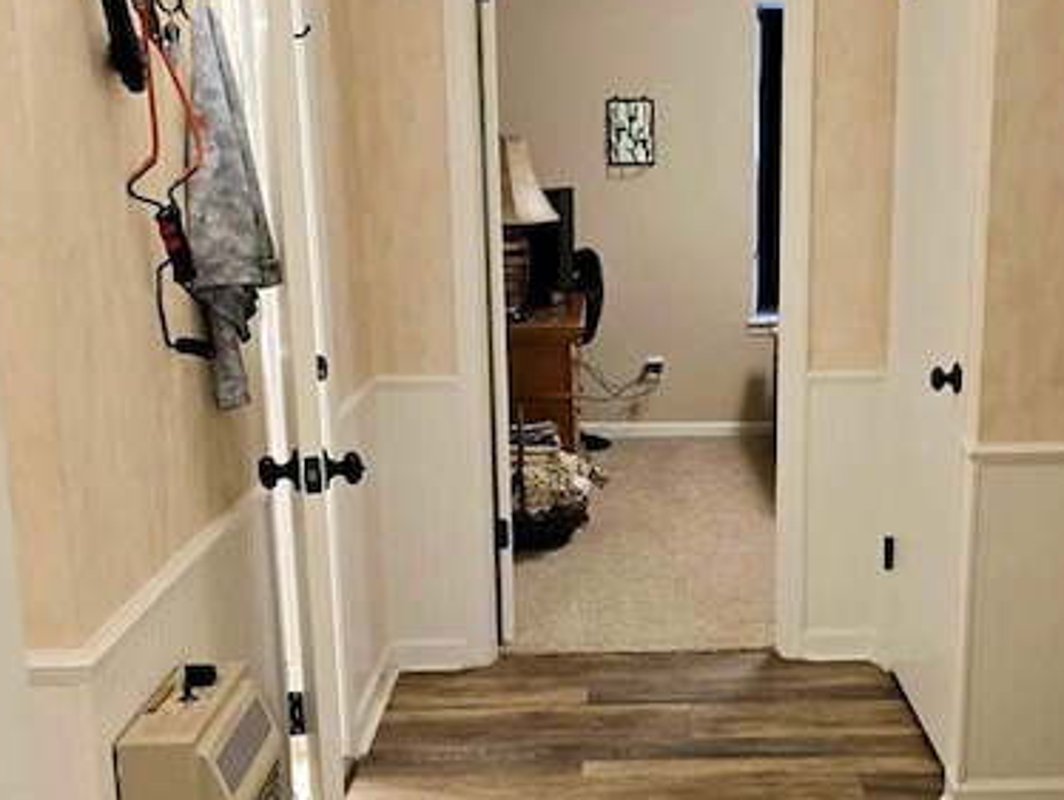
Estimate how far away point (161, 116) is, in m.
2.34
